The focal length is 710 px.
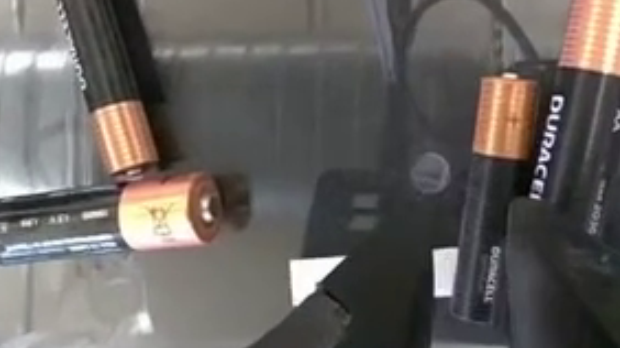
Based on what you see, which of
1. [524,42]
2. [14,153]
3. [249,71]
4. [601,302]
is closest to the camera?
[601,302]

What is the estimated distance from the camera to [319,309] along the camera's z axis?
2.83 inches

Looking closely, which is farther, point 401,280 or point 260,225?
point 260,225

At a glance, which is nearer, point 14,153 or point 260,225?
point 260,225

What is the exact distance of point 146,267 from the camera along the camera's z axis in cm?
18.1

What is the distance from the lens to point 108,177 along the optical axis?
179 mm

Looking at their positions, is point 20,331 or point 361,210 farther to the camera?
point 20,331

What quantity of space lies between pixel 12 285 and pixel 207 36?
0.08 m

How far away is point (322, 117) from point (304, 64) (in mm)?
13

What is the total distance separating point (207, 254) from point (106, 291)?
0.096 feet

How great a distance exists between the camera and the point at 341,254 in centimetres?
16.1

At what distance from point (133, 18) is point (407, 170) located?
7.7 cm

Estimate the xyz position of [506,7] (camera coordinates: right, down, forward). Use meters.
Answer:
(0.043, -0.036, 0.149)

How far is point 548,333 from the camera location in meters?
0.08

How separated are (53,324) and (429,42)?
0.12 m

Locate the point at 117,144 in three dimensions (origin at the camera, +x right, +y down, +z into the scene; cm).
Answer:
(-4.1, -0.7, 16.0)

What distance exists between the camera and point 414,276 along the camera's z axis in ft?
0.26

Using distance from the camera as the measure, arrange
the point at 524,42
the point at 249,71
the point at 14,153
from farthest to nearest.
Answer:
the point at 14,153
the point at 249,71
the point at 524,42

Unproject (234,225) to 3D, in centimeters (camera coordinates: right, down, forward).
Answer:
(-1.7, 1.2, 17.1)

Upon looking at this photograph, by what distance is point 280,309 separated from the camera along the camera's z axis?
0.17m

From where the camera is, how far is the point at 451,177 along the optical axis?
0.505 ft

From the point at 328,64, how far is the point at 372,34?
0.041ft

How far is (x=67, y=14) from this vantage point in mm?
165
